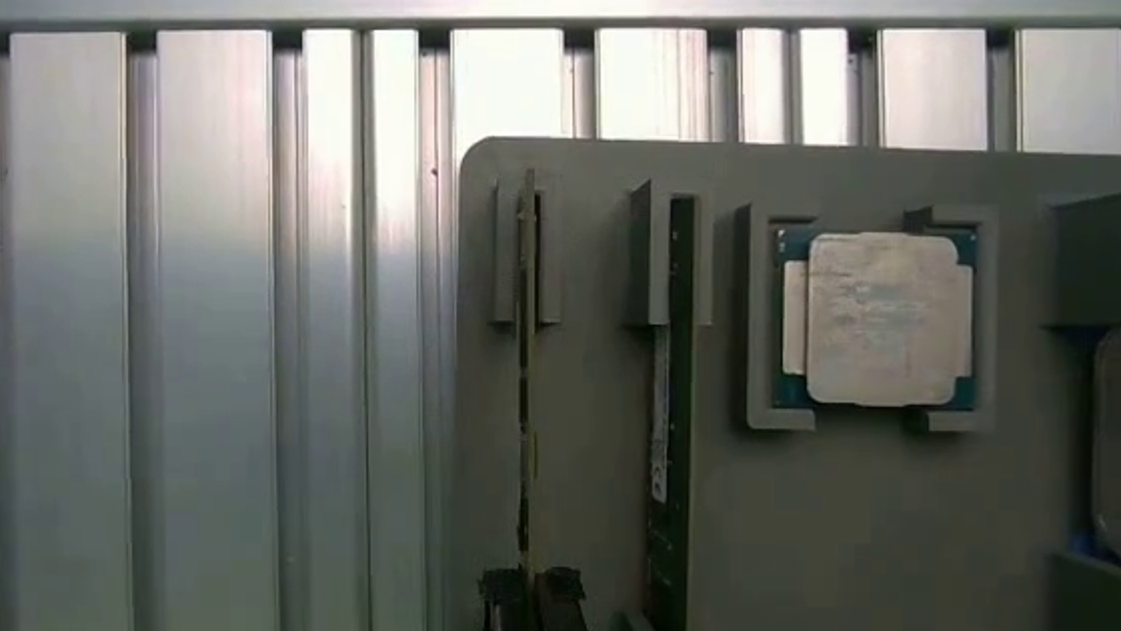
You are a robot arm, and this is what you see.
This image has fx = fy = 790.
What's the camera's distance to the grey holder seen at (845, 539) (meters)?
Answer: approx. 0.209 meters
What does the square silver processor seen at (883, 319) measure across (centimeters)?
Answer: approx. 4.2 centimeters
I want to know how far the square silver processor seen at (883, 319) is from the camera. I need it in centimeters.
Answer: approx. 19.6 centimeters
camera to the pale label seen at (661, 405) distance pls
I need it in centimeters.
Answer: approx. 19.6 centimeters
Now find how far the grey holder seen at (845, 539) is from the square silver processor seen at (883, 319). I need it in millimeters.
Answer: approx. 60 millimeters
